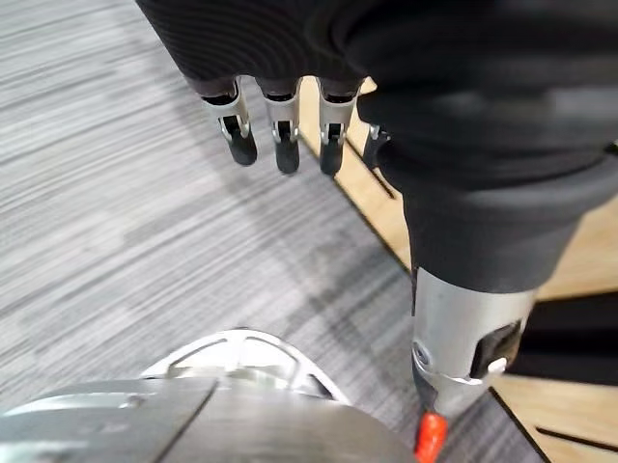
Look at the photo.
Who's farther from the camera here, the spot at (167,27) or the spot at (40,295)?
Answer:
The spot at (40,295)
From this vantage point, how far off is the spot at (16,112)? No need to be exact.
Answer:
Approx. 655 mm
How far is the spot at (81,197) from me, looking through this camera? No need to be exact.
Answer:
Approx. 616 mm
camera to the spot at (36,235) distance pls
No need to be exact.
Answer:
Approx. 573 mm
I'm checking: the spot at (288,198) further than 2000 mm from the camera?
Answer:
No
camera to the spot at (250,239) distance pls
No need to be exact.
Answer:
Approx. 647 mm
